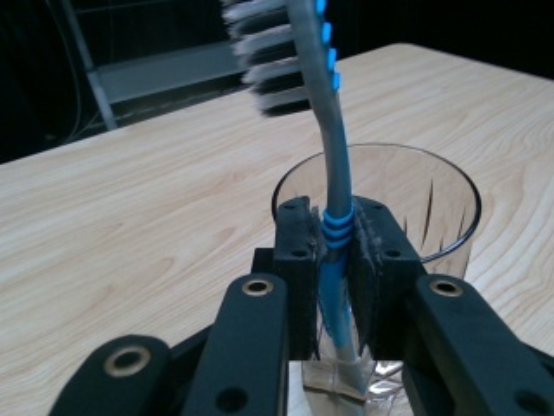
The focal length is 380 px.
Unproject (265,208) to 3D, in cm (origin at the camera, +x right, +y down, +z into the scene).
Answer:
(-0.9, 0.1, 30.4)

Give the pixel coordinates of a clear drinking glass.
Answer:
(409, 203)

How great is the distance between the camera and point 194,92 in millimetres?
1998

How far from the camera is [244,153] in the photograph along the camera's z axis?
37.4 centimetres

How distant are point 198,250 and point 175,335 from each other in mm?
69

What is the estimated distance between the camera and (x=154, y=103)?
1.938 meters

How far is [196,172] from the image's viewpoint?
0.354m

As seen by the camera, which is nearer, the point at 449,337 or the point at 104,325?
the point at 449,337

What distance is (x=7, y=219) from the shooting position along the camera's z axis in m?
0.318

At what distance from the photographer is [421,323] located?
0.068 meters

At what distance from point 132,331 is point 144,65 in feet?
4.935

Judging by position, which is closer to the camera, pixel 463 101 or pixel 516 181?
pixel 516 181

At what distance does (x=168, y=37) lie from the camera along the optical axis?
1.522 meters

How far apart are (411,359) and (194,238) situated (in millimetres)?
227

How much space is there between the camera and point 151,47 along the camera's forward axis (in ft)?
4.976

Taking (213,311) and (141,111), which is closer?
(213,311)

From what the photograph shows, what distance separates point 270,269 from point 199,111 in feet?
1.329

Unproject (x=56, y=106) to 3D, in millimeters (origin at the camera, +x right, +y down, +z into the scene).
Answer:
(-967, -445, 1681)
